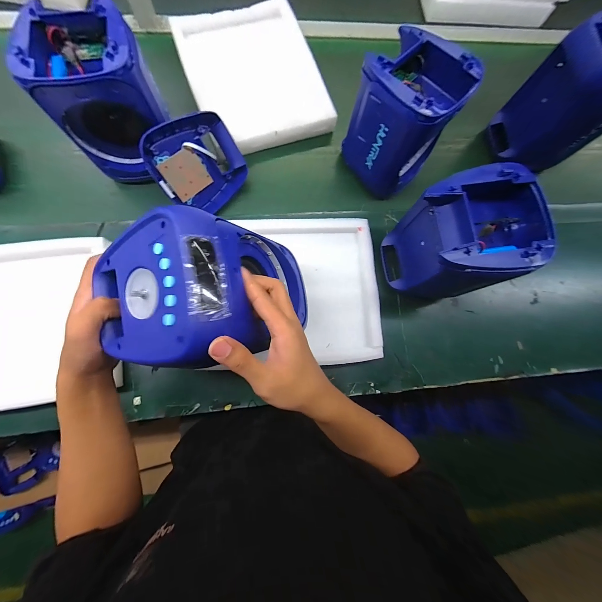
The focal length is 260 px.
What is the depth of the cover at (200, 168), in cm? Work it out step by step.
Edges: (163, 123), (217, 213)
Real size: about 21.2 cm
Apparent size = sqrt((217 - 163)^2 + (213 - 123)^2) = 105 px
Distance from the camera = focal length * real size / apparent size = 260 * 21.2 / 105 = 52.5 cm
